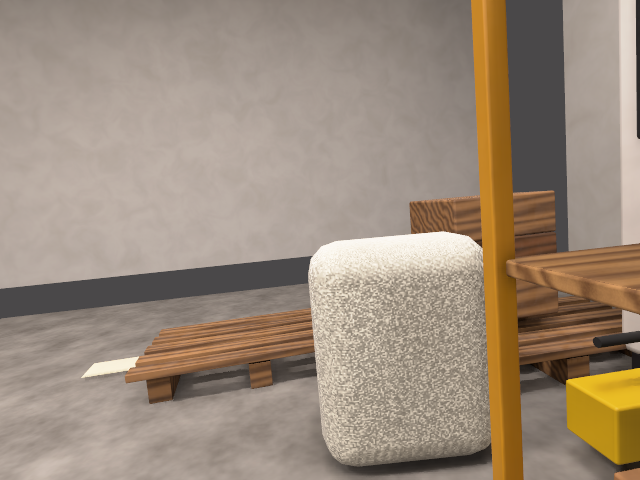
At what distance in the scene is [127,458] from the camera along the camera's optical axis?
54.49 inches

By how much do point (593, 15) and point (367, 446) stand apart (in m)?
4.36

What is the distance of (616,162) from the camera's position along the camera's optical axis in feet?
11.71

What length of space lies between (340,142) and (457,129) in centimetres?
188.6

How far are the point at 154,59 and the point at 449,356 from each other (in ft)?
19.29

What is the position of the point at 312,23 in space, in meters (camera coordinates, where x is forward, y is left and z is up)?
(5.789, 0.109, 3.158)

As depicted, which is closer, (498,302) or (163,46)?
(498,302)

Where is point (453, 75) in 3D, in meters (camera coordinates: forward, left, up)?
(6.154, -2.070, 2.551)

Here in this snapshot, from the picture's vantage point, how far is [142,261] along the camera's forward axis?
574.1cm

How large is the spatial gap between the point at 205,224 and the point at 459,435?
5163 millimetres

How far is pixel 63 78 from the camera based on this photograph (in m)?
5.39

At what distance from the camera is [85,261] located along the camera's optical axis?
5.63 m

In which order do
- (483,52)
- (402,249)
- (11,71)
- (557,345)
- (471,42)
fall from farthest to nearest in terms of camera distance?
(471,42) > (11,71) > (557,345) > (402,249) > (483,52)

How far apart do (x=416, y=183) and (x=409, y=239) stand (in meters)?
5.26

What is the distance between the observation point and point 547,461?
1190 mm

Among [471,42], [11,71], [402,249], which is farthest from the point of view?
[471,42]

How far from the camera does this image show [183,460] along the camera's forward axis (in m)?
1.35

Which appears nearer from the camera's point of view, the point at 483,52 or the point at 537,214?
the point at 483,52

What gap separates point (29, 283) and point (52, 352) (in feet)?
12.35

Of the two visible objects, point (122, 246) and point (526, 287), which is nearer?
point (526, 287)

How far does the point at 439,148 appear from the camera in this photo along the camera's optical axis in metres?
6.22

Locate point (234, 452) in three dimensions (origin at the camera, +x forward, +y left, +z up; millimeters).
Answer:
(1366, 294, -731)

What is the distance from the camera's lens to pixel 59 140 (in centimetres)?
545.0
